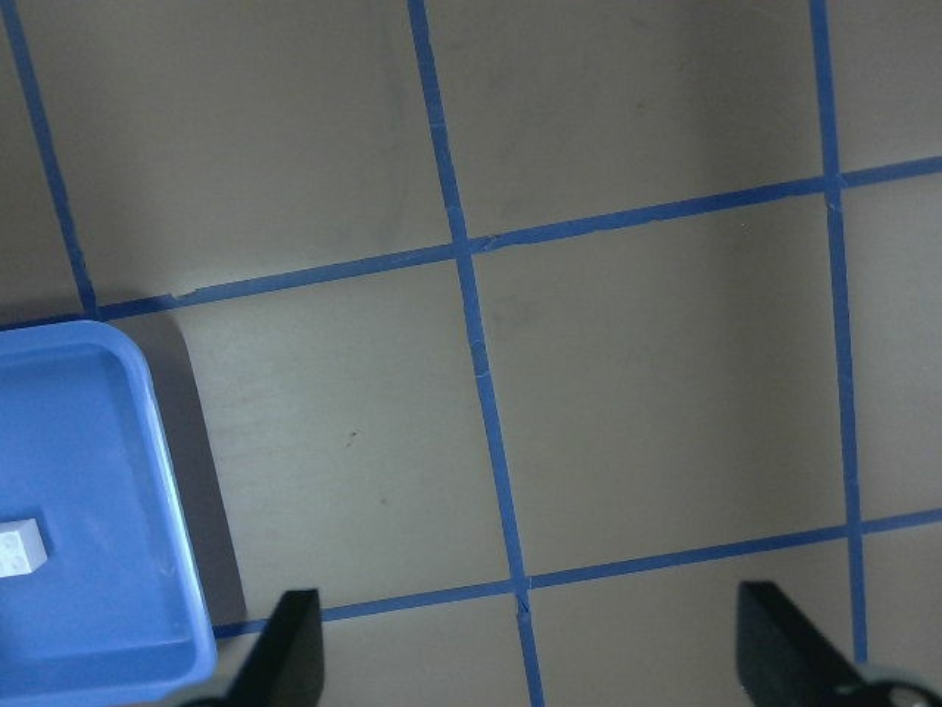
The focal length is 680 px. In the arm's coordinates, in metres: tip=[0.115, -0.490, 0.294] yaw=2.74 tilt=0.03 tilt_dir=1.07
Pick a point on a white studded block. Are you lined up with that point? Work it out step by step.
White studded block: at (21, 544)
Going straight down, the gripper lands at: (494, 378)
Gap right in the image ≈ -0.321 m
Gap up in the image ≈ -0.104 m
Image right, in the arm's axes = (cos(yaw), sin(yaw)) = (cos(2.74), sin(2.74)) = (-0.920, 0.391)
Image up, in the arm's axes = (-sin(yaw), cos(yaw)) = (-0.391, -0.920)
Move = gap right * image right + gap up * image up = -0.321 * (-0.920, 0.391) + (-0.104) * (-0.391, -0.920) = (0.336, -0.030) m
Goal = tip + move = (0.115, -0.490) + (0.336, -0.030) = (0.451, -0.520) m
Distance to move = sqrt(0.336^2 + (-0.030)^2) = 0.337 m
Lined up (within 0.02 m)? 0.337 >= 0.02, so no
